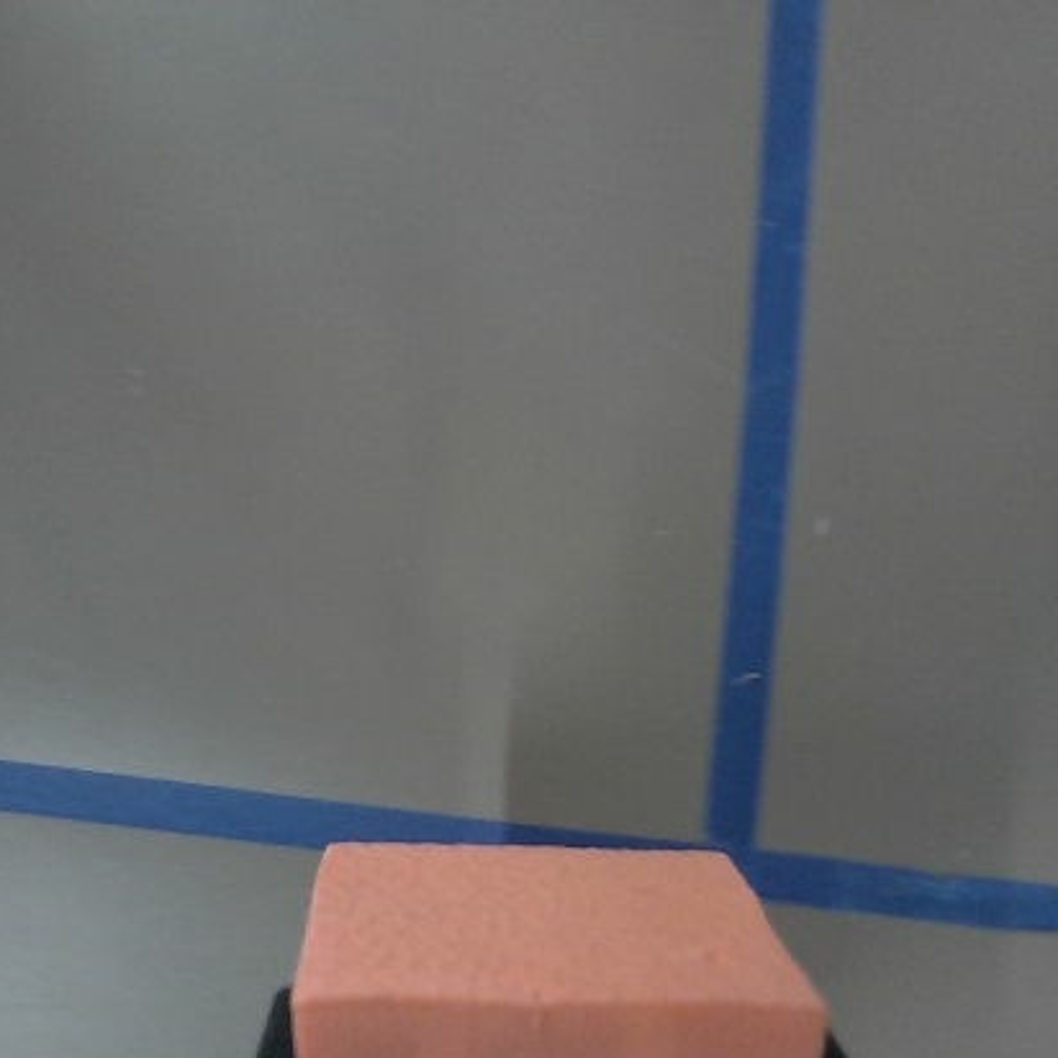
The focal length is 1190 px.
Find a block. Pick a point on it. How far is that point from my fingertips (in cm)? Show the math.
Where the fingertips would meet: pixel (535, 1050), depth: about 16.0 cm
Block: pixel (553, 1038), depth: about 12.9 cm
Forward = object depth - fingertip depth = 12.9 - 16.0 = -3.1 cm
Right of the fingertips: about 0.0 cm
Down from the fingertips: about -1.3 cm
Total distance = sqrt(forward^2 + right^2 + down^2) = sqrt((-3.1)^2 + 0.0^2 + (-1.3)^2) = 3.4 cm
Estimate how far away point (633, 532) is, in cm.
22.8
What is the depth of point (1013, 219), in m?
0.23
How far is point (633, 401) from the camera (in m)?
0.23
